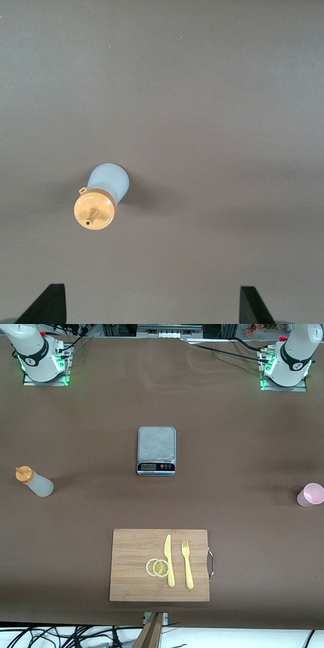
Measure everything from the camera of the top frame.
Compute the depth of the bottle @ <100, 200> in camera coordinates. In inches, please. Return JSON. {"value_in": 15.2}
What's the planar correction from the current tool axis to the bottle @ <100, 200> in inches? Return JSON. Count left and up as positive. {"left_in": 3.3, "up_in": 0.5}
